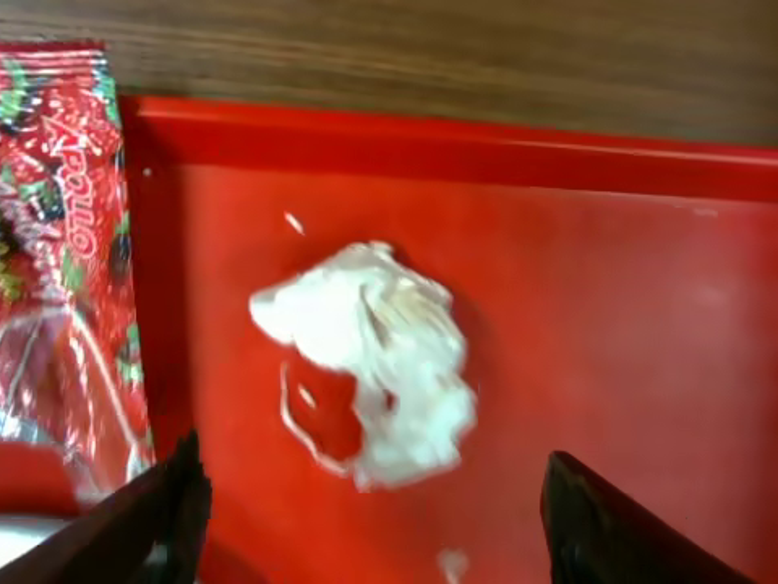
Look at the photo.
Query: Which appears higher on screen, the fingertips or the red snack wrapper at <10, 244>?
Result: the red snack wrapper at <10, 244>
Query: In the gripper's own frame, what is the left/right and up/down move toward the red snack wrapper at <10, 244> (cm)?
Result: left: 9.2cm, then up: 2.5cm
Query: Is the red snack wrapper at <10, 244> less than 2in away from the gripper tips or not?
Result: no
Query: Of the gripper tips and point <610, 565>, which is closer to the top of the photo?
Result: the gripper tips
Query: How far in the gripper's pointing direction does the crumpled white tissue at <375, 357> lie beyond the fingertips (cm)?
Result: 5.3cm
